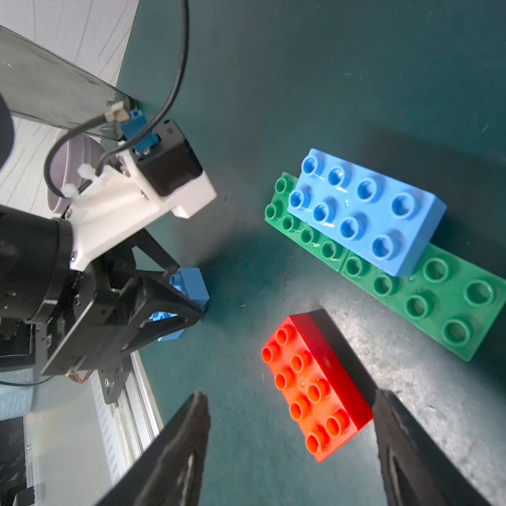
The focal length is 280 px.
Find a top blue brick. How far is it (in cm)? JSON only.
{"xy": [371, 211], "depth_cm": 11.8}
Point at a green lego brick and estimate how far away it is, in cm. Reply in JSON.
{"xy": [452, 297], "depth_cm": 11.3}
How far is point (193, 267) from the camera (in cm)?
24.9
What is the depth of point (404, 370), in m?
0.141
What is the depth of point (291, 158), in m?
0.201
